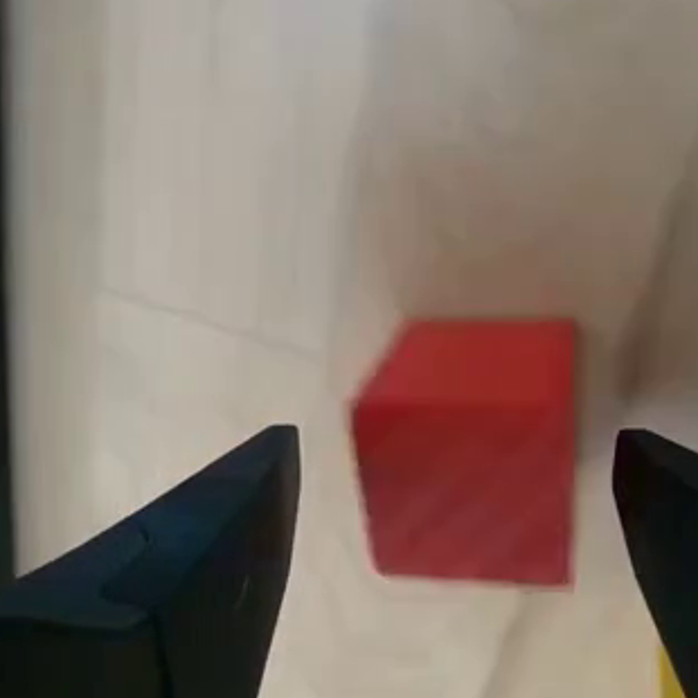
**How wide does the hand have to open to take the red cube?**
around 0.028 metres

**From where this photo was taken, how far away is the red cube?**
around 0.092 metres

